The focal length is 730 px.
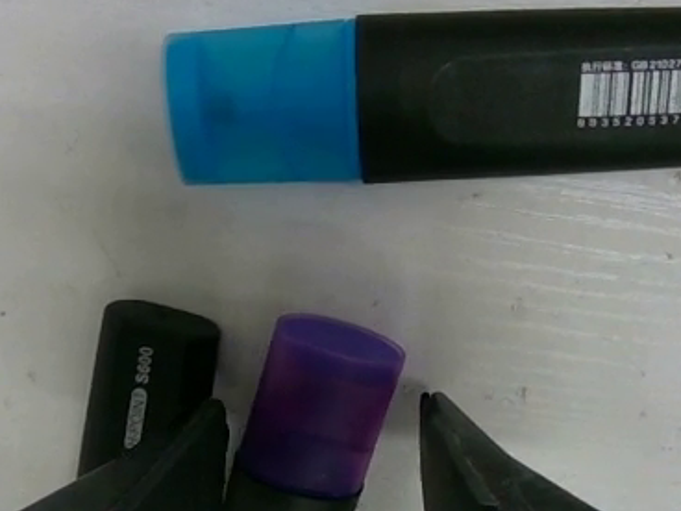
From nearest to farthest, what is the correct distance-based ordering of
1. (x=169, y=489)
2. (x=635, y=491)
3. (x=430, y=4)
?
(x=169, y=489), (x=430, y=4), (x=635, y=491)

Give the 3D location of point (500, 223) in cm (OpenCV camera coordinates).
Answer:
(3.0, -0.6, 13.6)

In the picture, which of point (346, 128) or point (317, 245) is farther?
point (317, 245)

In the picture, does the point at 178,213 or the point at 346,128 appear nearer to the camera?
the point at 346,128

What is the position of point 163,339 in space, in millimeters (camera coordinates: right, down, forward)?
(-35, 17, 143)

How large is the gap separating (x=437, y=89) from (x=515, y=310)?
0.05 metres

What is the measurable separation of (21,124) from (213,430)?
0.226 feet

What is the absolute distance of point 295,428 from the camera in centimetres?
13.8

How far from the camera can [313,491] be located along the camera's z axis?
14.1 cm

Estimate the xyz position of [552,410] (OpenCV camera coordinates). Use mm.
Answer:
(43, 31, 146)

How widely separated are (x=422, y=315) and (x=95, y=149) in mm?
71

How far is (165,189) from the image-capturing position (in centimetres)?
14.3

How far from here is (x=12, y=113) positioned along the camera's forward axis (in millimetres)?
142

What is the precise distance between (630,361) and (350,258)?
5.8 cm

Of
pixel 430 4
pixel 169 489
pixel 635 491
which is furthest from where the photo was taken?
pixel 635 491

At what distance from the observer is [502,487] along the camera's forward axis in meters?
0.09

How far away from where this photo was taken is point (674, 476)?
0.15 meters

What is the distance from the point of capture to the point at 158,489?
0.10 metres

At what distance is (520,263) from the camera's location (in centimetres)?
13.8

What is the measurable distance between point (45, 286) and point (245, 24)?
6.8cm

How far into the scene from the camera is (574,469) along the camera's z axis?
14.9 cm

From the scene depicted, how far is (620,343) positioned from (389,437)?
0.166 ft

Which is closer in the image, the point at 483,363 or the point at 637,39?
the point at 637,39
